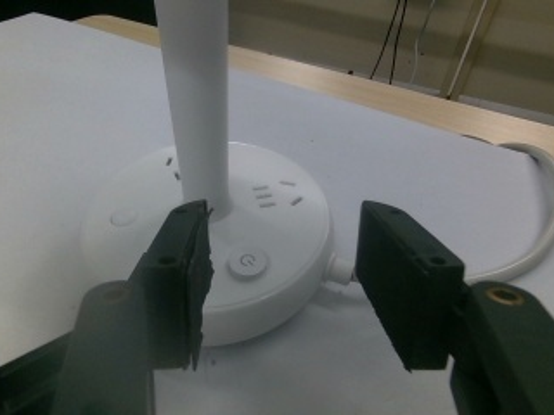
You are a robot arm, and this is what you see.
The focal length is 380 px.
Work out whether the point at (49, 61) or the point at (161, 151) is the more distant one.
point at (49, 61)
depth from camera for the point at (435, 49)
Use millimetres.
1279
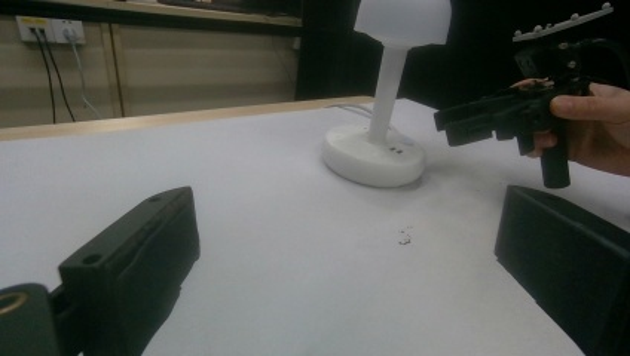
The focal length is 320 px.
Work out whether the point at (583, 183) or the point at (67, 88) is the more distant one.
point at (67, 88)
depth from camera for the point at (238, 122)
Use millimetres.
444
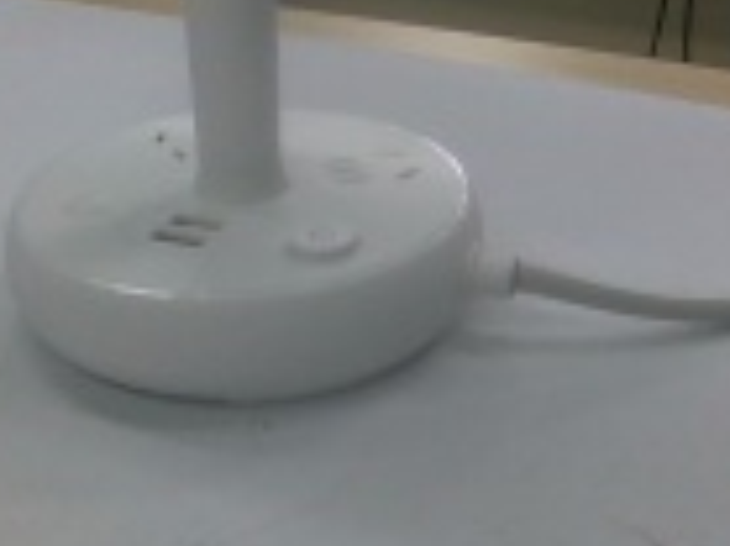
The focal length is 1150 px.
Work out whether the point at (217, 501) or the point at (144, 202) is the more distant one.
point at (144, 202)
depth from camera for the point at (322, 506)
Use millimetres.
222
